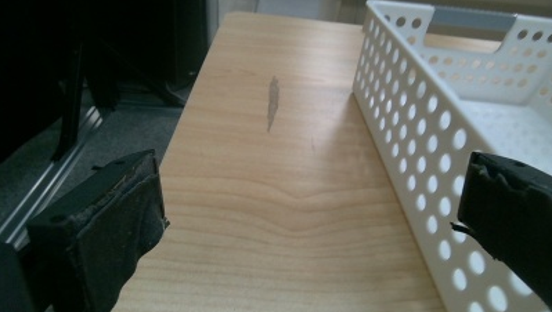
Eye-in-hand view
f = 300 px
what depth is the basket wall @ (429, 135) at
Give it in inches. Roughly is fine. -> 6
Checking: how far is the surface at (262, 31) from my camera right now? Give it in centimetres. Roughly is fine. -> 40
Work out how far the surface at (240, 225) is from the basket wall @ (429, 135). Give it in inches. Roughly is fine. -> 5
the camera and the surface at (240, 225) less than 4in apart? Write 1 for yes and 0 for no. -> 0
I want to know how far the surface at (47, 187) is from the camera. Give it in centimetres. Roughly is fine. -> 95
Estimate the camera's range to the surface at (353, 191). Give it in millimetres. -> 201
